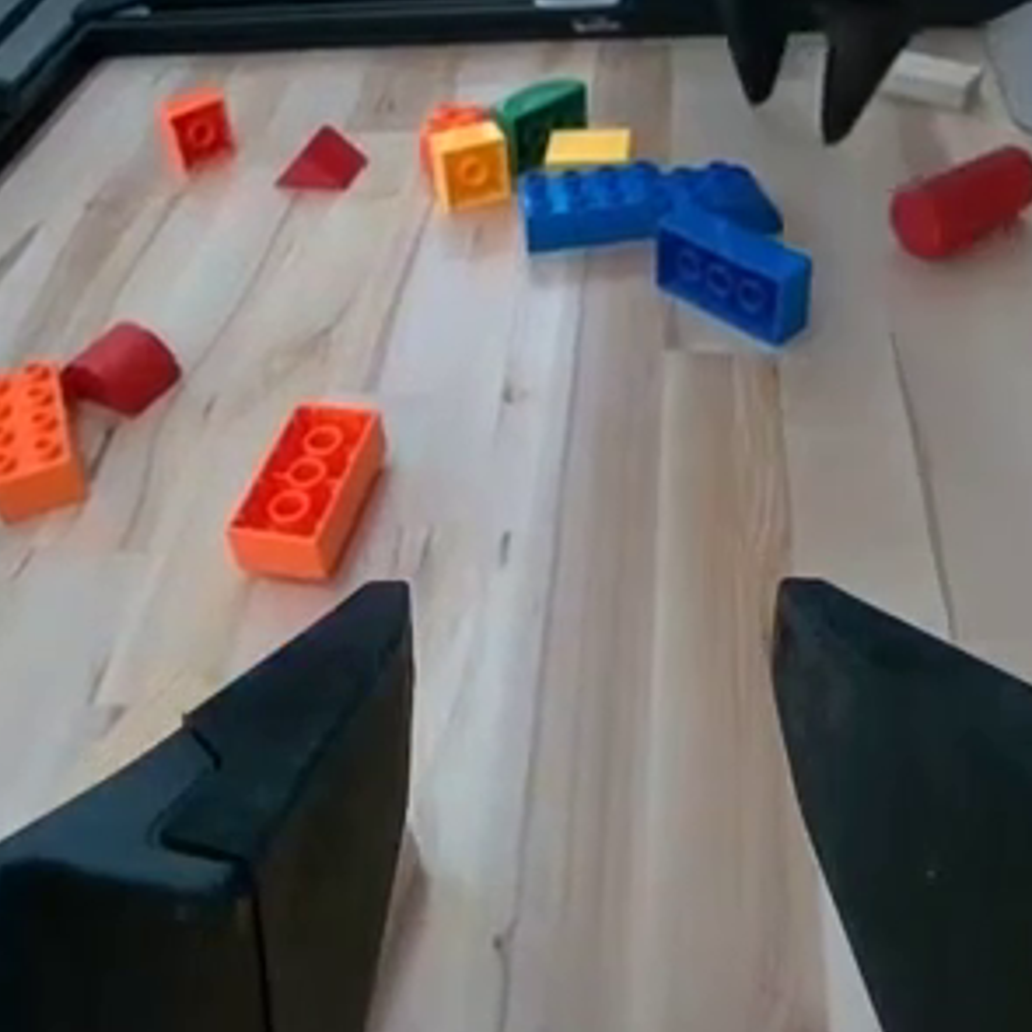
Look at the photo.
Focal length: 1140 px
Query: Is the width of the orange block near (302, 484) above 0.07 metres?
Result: no
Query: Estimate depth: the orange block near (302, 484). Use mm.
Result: 377 millimetres
